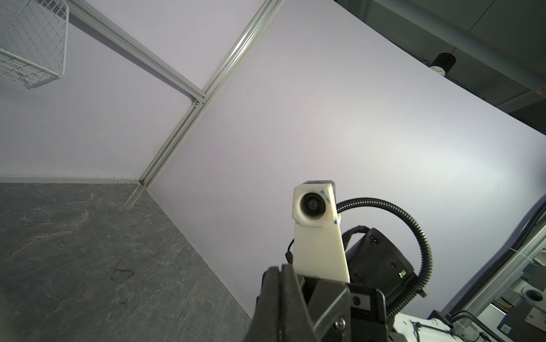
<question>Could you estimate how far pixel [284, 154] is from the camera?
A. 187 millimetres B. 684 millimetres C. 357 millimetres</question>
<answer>B.</answer>
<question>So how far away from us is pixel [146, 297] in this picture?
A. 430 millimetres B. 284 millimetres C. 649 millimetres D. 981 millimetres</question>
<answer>A.</answer>
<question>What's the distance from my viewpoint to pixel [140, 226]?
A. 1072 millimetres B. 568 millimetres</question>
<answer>B.</answer>
